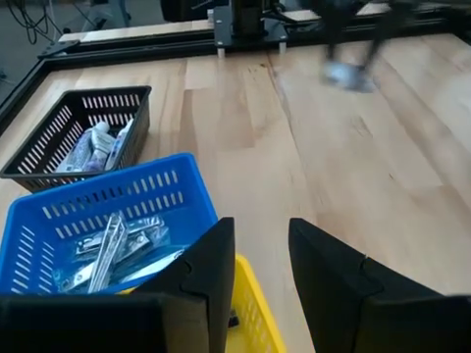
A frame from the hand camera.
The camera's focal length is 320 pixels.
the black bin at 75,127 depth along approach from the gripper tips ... 29.3 cm.
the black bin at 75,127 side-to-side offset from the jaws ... Left: 20.9 cm.
